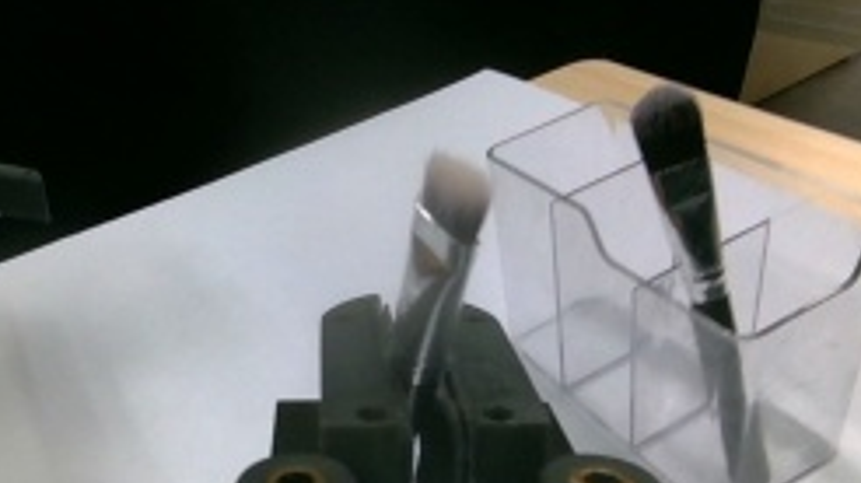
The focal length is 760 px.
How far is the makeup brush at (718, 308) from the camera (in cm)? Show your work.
Real size ≈ 13.3 cm
Edge pixels: (658, 89), (766, 477)
Size in the image = √((766 - 658)² + (477 - 89)²) = 403 px
Distance from the camera = focal length · real size / size in the image = 760 · 13.3 / 403 = 25.1 cm
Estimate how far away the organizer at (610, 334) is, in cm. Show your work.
Real size ≈ 13.0 cm
Edge pixels: (501, 255), (850, 381)
Size in the image = √((850 - 501)² + (381 - 255)²) = 371 px
Distance from the camera = focal length · real size / size in the image = 760 · 13.0 / 371 = 26.6 cm
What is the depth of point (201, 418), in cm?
36.6
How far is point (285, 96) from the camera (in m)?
0.958
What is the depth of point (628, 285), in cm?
24.6
